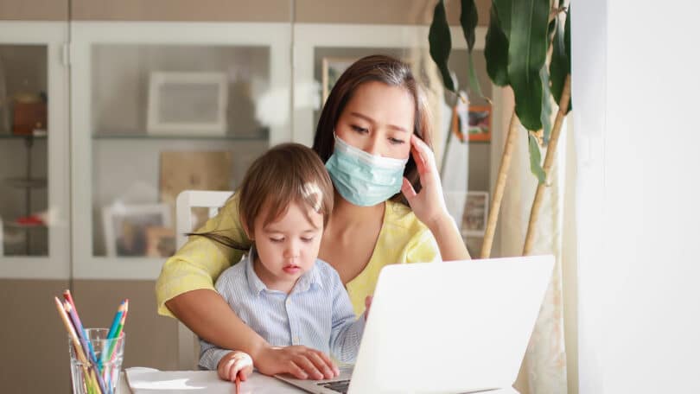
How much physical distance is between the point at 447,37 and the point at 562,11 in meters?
0.32

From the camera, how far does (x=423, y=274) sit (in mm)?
827

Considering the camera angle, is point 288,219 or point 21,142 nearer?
point 288,219

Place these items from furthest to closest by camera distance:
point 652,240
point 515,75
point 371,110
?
point 515,75 > point 371,110 > point 652,240

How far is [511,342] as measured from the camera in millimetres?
958

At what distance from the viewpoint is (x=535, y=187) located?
2359mm

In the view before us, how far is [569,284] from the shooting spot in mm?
2113

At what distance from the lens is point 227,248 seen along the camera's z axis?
1.40 meters

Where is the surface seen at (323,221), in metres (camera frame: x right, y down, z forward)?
(-0.05, 0.04, 1.37)

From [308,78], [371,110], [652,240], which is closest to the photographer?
[652,240]

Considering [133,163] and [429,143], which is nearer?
[429,143]

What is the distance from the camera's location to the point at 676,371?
1177mm

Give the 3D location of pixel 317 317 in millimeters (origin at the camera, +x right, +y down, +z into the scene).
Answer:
(-53, 198, 1292)

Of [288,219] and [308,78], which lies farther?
[308,78]

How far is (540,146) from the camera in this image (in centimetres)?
228

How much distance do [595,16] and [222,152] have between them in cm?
164

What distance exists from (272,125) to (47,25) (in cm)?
84

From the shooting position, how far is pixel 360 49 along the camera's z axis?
2723 millimetres

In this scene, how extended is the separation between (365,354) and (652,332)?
0.57 meters

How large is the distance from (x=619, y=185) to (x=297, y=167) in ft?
1.66

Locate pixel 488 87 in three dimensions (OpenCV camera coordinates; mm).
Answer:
(477, -376, 2707)

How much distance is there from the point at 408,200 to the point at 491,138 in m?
1.31

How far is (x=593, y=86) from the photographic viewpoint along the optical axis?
1.43 meters
